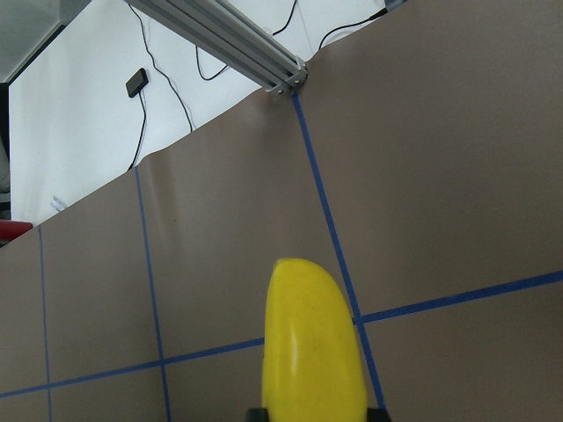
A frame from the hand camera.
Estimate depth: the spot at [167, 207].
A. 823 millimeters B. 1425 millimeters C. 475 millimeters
A
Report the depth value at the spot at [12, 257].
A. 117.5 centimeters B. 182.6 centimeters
A
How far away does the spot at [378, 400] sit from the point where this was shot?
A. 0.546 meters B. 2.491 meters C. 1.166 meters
A
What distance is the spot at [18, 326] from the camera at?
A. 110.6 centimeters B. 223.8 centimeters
A
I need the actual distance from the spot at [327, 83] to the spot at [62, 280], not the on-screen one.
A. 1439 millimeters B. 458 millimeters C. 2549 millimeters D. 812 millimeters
D
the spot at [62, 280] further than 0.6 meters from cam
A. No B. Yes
B
